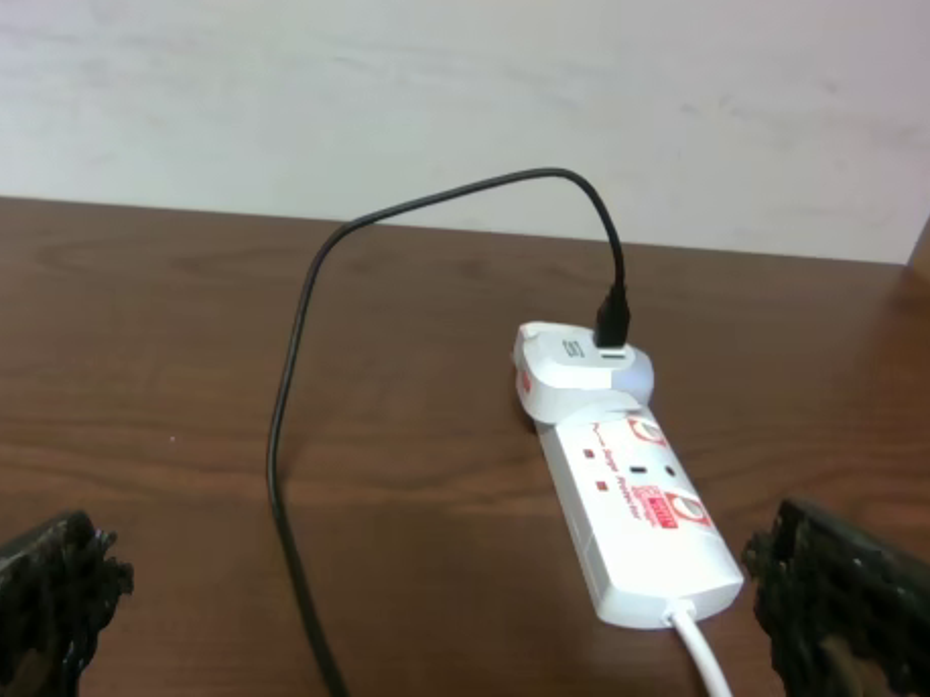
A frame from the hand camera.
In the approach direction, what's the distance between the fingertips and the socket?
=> Close to 188 mm.
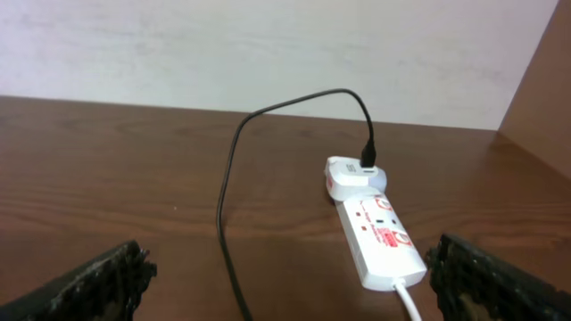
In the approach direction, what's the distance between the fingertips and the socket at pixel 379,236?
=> Close to 172 mm.
